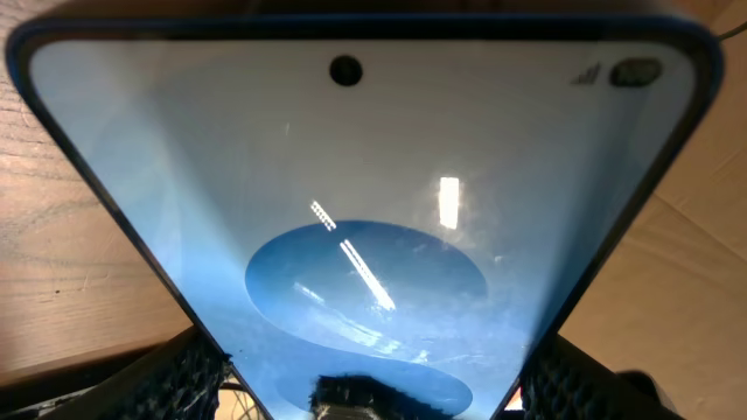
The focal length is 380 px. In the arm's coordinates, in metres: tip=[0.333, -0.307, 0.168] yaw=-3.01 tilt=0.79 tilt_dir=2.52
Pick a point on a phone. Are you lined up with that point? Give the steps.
Phone: pixel (371, 176)
Spot straight below the gripper: (372, 344)
Offset right in the image: about 0.007 m
Offset up in the image: about 0.052 m
Image right, in the arm's axes = (cos(yaw), sin(yaw)) = (cos(-3.01), sin(-3.01)) = (-0.991, -0.131)
Image up, in the arm's axes = (-sin(yaw), cos(yaw)) = (0.131, -0.991)
Move = offset right * image right + offset up * image up = 0.007 * (-0.991, -0.131) + 0.052 * (0.131, -0.991) = (0.000, -0.052) m
Target = tip + move = (0.333, -0.307) + (0.000, -0.052) = (0.333, -0.359) m
Distance to move = sqrt(0.000^2 + (-0.052)^2) = 0.052 m
Lined up (within 0.02 m)? 0.052 >= 0.02, so no
